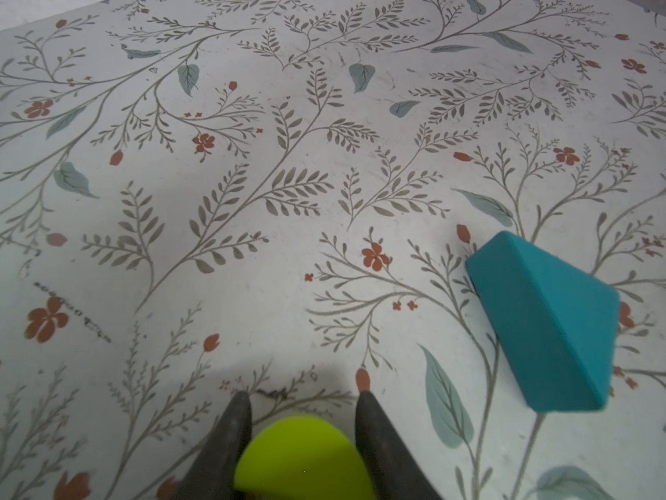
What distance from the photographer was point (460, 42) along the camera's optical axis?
206 millimetres

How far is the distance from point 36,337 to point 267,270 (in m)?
0.088

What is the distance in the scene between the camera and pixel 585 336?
9.3 cm

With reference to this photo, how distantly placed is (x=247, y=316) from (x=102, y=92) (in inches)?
6.29

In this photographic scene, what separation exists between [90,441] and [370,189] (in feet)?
0.463

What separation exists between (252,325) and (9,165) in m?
0.149

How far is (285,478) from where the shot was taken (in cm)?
6.5

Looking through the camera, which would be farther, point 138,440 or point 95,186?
point 95,186

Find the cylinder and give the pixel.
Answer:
[302,459]

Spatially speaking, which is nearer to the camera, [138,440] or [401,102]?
[138,440]

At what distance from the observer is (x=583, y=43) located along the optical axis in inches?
8.59

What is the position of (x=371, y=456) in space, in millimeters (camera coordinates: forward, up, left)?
(72, -49, -9)

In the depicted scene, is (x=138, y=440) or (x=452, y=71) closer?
(x=138, y=440)

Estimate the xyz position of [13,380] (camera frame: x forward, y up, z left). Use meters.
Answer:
(0.088, -0.043, 0.112)

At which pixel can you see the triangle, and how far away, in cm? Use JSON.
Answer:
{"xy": [542, 320], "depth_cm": 9.9}

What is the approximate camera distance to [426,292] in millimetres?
120

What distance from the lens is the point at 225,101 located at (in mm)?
159

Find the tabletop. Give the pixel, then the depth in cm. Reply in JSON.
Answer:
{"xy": [230, 172], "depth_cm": 13.7}

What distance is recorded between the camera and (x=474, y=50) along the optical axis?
0.667 feet

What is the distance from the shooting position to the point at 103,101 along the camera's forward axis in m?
0.150
